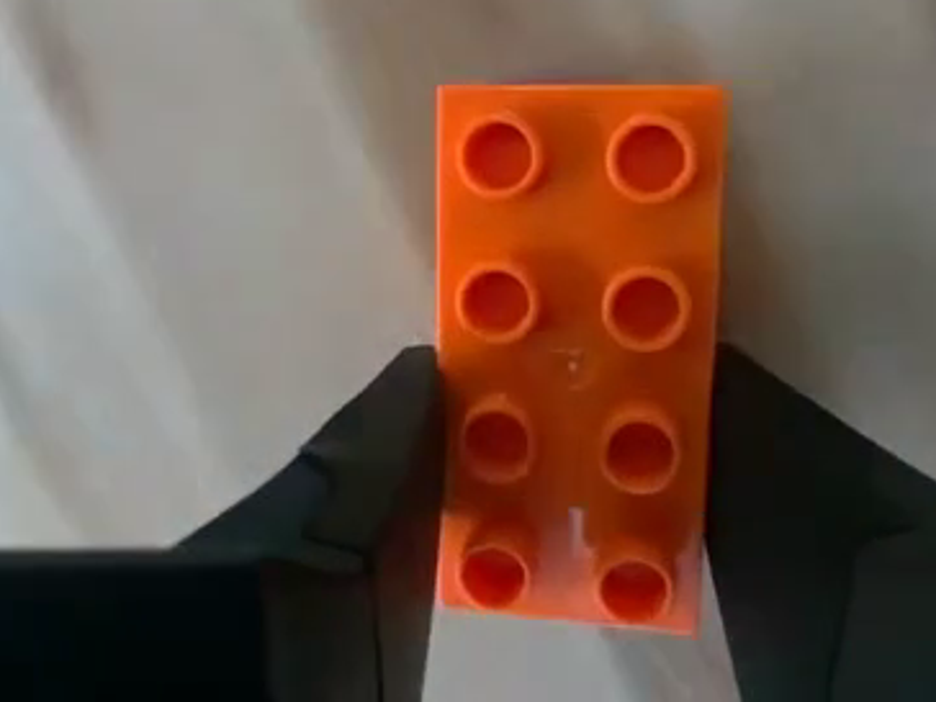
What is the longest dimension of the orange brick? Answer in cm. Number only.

5.8

